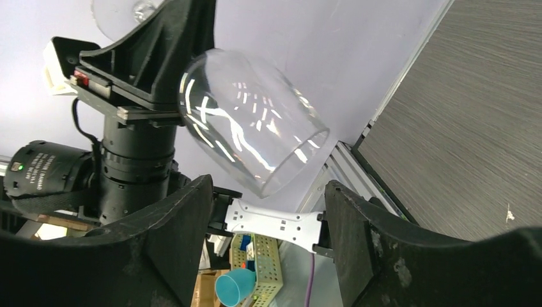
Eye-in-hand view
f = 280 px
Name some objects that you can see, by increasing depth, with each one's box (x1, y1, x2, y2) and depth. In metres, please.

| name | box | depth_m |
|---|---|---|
| blue cup | [215, 269, 256, 307] | 0.732 |
| yellow plastic basket | [230, 235, 283, 307] | 0.749 |

